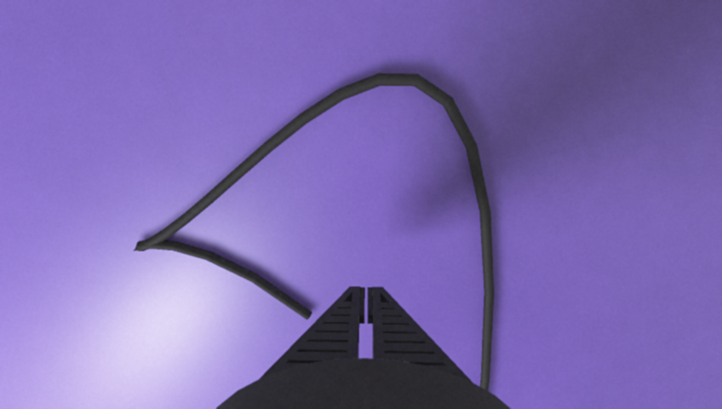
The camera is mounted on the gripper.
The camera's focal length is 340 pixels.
How far is the point at (214, 118) from where the picture was taken? I need it in millimetres. Answer in a sentence.
=> The point at (214, 118) has a depth from the camera of 146 mm.
How far apart, point to point, are the point at (48, 224) and the point at (541, 290)? I need it in millimetres. Answer in a sentence.
=> The distance from the point at (48, 224) to the point at (541, 290) is 249 mm.
Give me the range from the camera to the point at (48, 224). I need it in millimetres. Answer in a sentence.
=> The estimated depth of the point at (48, 224) from the camera is 169 mm.
How far does the camera sit from the point at (373, 77)? I need it in millimetres. Answer in a sentence.
=> From the viewpoint of this photo, the point at (373, 77) is 133 mm away.
Tell me the distance from the viewpoint to the point at (541, 290). I need it in millimetres. Answer in a sentence.
=> The estimated depth of the point at (541, 290) from the camera is 175 mm.
Please tell me whether the point at (671, 336) or the point at (595, 56) is farther from the camera. Answer in a sentence.
=> Ranking the point at (671, 336) and the point at (595, 56) by depth, the farther comes out as the point at (671, 336).
